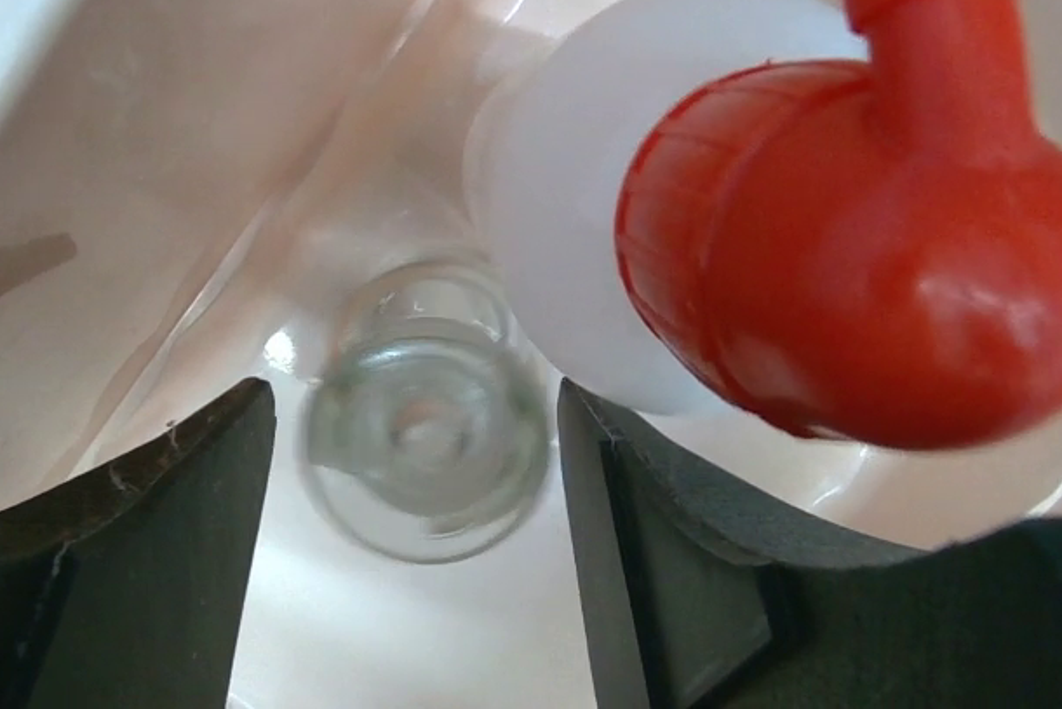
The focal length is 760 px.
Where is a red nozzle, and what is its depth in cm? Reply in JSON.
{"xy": [887, 281], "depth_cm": 5.6}
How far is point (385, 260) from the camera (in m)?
0.200
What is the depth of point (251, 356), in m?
0.202
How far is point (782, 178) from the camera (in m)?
0.065
